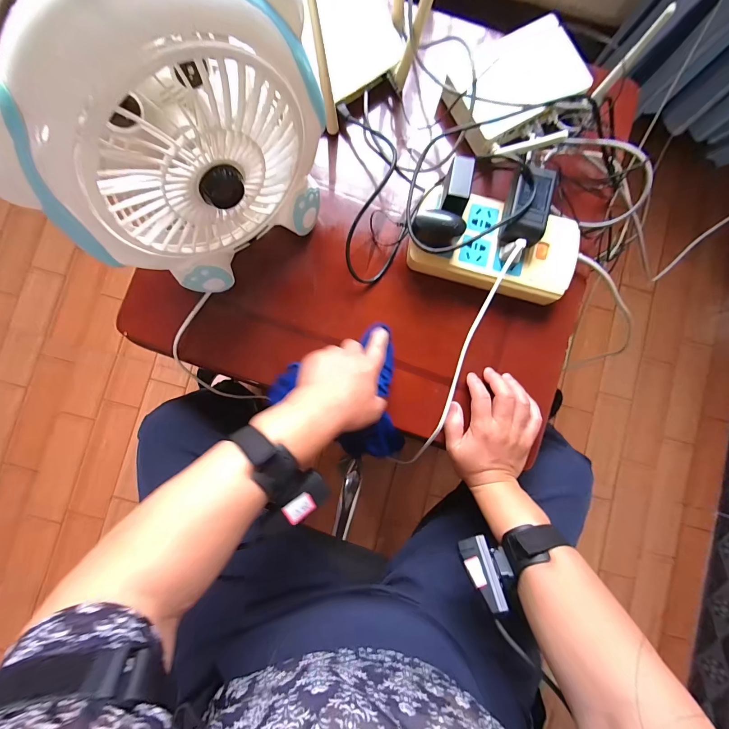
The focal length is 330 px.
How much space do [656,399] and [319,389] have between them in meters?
1.10

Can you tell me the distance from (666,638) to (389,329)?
1206mm

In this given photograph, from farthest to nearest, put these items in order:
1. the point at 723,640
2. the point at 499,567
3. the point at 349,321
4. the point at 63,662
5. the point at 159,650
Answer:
the point at 723,640 > the point at 349,321 > the point at 499,567 > the point at 159,650 > the point at 63,662

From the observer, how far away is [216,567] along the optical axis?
0.25 meters

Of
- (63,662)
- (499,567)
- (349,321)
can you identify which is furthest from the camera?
(349,321)

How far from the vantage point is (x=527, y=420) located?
1.309ft

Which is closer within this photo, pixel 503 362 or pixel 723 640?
pixel 503 362

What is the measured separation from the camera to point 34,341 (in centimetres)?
90.9

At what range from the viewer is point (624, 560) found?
92.3cm

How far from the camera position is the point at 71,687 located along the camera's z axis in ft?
0.52

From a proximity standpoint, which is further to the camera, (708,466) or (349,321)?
(708,466)

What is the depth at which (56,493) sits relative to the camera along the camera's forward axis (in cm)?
87.3

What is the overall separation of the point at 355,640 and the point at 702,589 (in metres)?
1.15

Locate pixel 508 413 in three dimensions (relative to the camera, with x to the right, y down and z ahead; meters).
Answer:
(0.168, 0.057, 0.390)

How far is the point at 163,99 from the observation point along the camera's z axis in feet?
0.92

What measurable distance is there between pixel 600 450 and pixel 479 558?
2.688 feet

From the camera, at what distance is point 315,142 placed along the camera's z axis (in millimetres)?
349

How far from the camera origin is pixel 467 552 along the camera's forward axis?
0.35 meters

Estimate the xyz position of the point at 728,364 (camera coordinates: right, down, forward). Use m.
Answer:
(1.062, -0.001, 0.973)

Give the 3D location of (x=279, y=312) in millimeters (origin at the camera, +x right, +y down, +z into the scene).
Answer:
(-110, -67, 435)

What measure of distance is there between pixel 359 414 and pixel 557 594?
23.3 cm

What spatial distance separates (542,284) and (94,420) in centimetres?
110.5

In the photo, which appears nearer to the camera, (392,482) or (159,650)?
(159,650)
